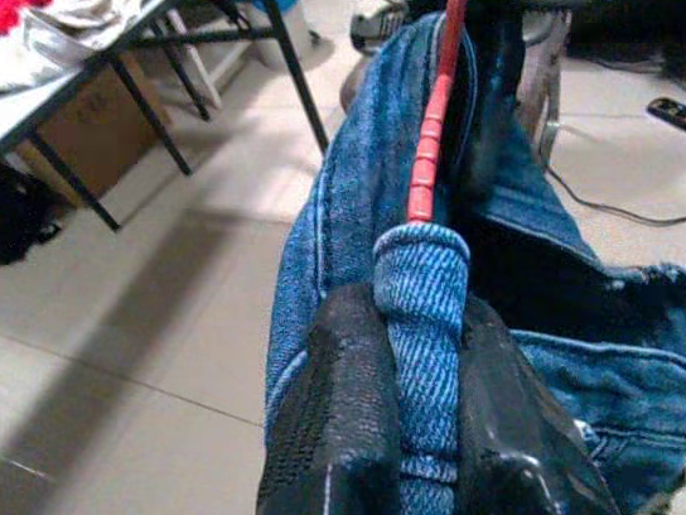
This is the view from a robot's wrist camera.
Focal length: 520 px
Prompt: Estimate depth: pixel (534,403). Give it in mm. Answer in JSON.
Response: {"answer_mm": 63}

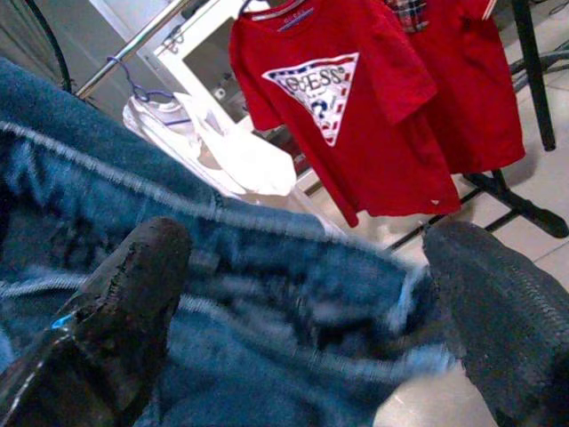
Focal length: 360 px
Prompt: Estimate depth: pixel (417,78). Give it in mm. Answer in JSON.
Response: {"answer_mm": 601}

